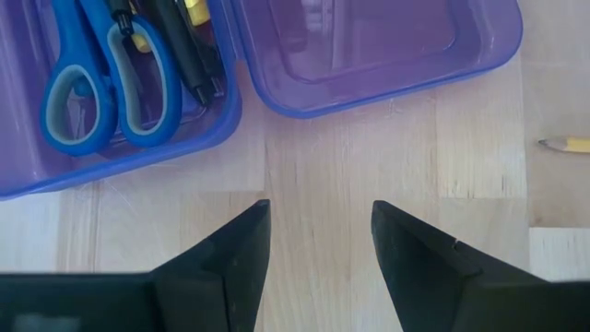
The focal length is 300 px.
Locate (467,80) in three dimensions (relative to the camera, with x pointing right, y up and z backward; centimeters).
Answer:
(9.5, 4.7, -16.3)

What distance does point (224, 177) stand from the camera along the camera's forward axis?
0.164 m

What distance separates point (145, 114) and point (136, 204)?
1.94 inches

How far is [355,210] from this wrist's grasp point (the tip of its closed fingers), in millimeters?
55

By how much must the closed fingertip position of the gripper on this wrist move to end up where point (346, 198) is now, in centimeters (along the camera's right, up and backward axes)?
(1.7, 0.1, -5.1)

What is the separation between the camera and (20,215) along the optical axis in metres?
0.165

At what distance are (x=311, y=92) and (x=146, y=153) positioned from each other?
0.091 m

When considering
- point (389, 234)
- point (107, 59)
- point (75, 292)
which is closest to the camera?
point (75, 292)

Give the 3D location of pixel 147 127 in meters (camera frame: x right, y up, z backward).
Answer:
(-0.076, 0.020, -0.154)

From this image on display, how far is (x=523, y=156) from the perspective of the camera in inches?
6.23

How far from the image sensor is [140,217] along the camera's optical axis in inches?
6.41

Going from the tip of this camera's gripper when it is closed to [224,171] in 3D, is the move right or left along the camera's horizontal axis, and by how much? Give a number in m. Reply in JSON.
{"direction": "left", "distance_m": 0.049}

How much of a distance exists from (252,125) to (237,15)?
6.2cm

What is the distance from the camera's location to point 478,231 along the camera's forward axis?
15.6cm

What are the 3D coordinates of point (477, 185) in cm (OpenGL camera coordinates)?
(9.8, -1.0, -15.8)

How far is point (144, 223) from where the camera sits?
16.2cm

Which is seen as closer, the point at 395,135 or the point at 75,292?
the point at 75,292

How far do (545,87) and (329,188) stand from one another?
0.426ft

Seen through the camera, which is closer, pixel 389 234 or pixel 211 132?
pixel 389 234

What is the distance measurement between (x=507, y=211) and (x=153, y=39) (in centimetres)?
20.4

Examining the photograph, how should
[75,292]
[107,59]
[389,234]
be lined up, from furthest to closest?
[107,59]
[389,234]
[75,292]

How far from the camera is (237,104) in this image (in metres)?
0.156

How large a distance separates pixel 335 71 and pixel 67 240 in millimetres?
175

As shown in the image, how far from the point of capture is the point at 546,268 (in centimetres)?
15.3

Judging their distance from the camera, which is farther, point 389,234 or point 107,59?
point 107,59

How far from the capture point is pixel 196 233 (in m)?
0.161

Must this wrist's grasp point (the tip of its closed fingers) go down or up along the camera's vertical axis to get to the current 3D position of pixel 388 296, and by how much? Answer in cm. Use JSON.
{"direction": "down", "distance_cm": 5.0}
